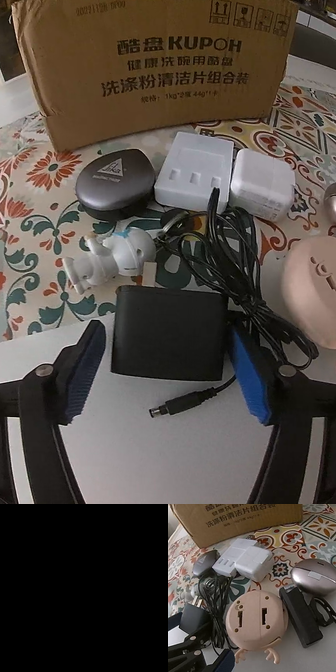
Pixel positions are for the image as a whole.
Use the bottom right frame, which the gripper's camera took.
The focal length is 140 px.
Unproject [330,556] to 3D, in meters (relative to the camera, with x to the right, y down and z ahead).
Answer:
(0.115, -0.052, 0.182)

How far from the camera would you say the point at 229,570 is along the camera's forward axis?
211 mm

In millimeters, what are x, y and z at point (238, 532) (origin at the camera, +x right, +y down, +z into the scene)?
(-33, -116, 270)

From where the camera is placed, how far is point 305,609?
0.130 m

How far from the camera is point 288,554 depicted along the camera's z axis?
20.9 cm

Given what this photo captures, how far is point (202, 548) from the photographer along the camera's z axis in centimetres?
30.3

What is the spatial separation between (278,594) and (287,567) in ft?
0.154

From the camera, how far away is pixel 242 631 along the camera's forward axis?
13.3 centimetres

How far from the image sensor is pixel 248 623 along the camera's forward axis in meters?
0.136

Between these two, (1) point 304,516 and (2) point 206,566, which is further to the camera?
(1) point 304,516

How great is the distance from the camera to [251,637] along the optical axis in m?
0.127

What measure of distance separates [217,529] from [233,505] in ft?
0.204

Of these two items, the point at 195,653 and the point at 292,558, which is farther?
the point at 292,558

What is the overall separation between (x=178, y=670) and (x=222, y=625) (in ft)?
0.291

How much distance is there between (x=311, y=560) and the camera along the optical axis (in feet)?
0.517

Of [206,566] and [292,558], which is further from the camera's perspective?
[206,566]

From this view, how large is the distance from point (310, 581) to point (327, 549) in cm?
9.0
